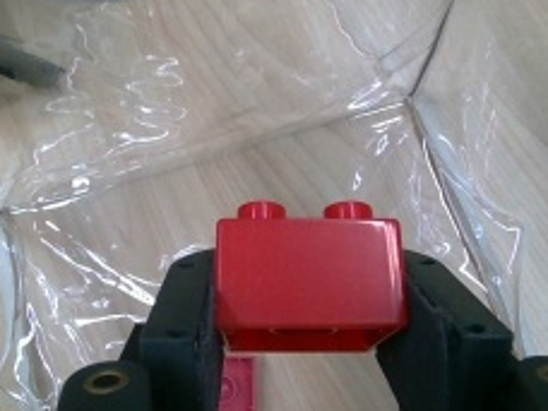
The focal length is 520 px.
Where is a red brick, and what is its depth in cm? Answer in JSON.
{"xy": [308, 280], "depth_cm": 9.1}
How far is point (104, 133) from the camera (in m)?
0.293
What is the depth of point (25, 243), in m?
0.281
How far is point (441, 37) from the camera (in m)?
0.294
